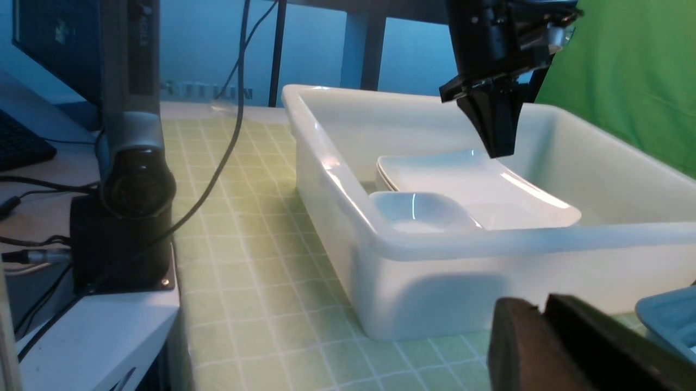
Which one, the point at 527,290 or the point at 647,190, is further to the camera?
the point at 647,190

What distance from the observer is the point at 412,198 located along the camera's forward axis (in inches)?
22.60

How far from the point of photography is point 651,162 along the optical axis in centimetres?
68.0

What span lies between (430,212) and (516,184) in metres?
0.28

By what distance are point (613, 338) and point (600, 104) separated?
0.83m

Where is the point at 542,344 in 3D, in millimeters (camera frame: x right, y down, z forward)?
(34, 25, 90)

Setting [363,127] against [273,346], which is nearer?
[273,346]

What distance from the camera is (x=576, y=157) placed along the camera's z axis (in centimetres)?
80.0

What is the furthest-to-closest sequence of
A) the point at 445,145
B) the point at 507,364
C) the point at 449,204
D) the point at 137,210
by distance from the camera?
the point at 445,145 > the point at 449,204 > the point at 137,210 > the point at 507,364

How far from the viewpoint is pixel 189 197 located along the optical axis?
2.020ft

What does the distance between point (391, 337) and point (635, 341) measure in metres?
0.37

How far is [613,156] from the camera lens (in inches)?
28.82

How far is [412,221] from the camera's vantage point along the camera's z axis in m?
0.57

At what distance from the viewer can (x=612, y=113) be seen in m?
0.80

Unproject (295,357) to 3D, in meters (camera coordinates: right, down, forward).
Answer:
(-0.052, 0.130, 0.419)

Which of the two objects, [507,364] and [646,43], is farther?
[646,43]

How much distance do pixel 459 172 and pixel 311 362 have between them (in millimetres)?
485

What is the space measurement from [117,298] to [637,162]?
0.67 metres

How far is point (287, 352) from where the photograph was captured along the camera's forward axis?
422 millimetres

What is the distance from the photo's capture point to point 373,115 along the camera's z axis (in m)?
0.71

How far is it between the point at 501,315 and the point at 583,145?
2.517ft

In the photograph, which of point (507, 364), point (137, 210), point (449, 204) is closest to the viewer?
point (507, 364)

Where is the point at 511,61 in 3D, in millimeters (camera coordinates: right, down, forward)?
(149, -138, 477)
